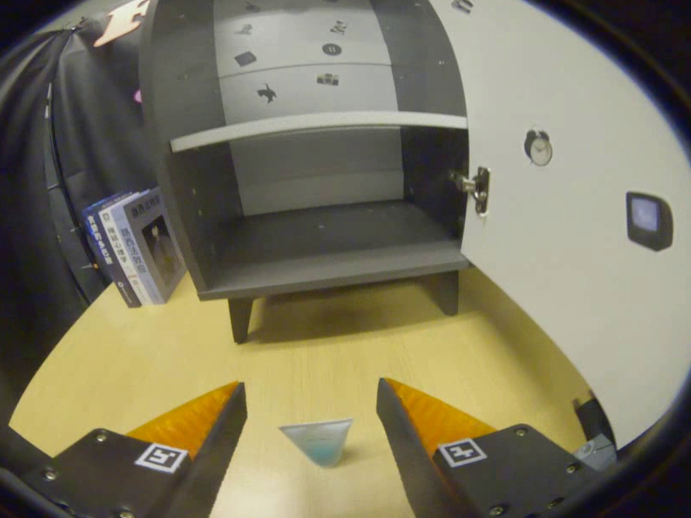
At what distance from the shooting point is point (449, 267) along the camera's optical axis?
346 mm

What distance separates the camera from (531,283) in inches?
9.03

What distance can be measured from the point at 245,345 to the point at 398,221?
0.347m

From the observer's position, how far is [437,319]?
0.439 metres

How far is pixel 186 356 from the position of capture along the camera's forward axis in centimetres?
37.0

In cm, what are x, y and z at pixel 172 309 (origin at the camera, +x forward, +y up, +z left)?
(48.8, -11.5, 35.7)

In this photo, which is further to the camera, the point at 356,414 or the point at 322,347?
the point at 322,347

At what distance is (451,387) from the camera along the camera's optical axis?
0.310 m

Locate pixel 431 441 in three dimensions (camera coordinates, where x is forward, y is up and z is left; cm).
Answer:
(7.8, -7.6, -3.5)

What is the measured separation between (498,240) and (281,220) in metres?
0.380

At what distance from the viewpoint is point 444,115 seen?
0.272 meters

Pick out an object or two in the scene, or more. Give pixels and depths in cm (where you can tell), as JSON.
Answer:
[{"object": "small clock sticker", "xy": [537, 147]}, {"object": "metal hinge", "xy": [477, 189], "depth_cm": 29.4}, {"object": "wooden table", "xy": [306, 354], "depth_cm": 38.1}, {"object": "small grey cabinet", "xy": [306, 244], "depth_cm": 41.2}, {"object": "dark square", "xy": [649, 220]}]

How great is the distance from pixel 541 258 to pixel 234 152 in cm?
54.9

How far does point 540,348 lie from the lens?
0.351 meters

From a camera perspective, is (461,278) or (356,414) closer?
(356,414)

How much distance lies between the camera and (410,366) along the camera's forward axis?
0.351 metres

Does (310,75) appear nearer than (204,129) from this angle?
No

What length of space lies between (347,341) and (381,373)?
0.085m
